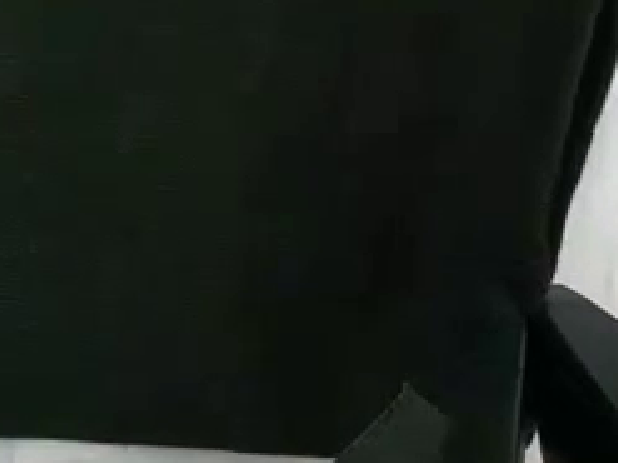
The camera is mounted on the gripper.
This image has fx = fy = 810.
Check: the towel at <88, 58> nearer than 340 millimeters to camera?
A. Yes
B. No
A

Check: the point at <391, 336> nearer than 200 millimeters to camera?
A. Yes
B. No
A

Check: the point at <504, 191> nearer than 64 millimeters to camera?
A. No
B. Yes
A

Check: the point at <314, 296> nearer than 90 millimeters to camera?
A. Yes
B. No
B

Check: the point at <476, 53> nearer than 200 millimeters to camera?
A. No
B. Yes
B

